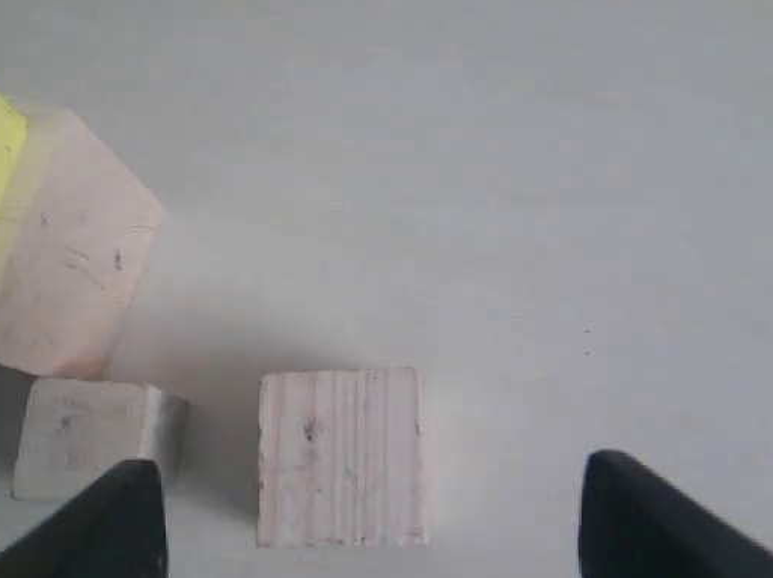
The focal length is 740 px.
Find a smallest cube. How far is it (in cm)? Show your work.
Pixel: (83, 426)
Edge pixels: (21, 438), (180, 447)
Size in pixels = sqrt((180 - 21)**2 + (447 - 438)**2) = 159 px
Actual size ~ 5.2 cm
Distance = focal length * actual size / size in pixels = 740 * 5.2 / 159 = 24.2 cm
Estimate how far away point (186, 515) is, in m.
0.27
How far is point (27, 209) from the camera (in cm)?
21.9
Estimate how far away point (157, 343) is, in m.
0.28
